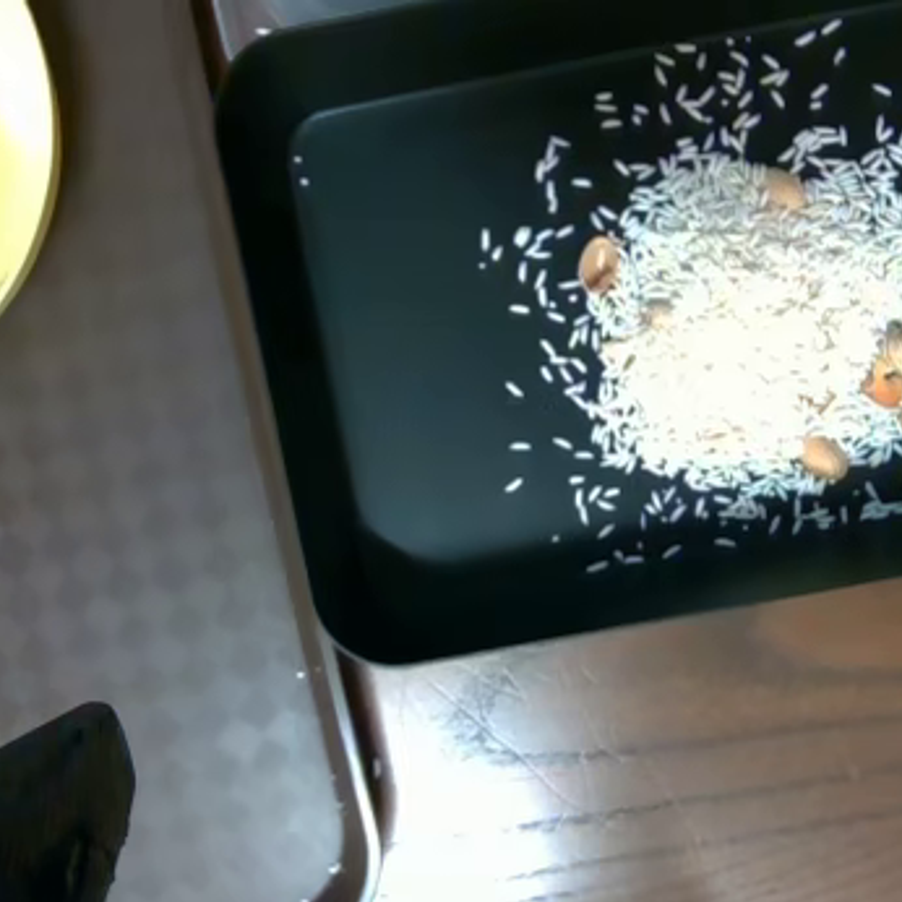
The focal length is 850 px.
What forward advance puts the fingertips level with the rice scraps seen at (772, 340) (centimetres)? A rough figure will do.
20 cm ahead.

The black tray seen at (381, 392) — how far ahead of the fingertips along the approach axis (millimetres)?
That'd be 196 mm.

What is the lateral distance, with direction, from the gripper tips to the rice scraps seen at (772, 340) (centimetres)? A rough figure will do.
From here, 8 cm right.

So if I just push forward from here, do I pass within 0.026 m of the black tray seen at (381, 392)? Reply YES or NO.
NO

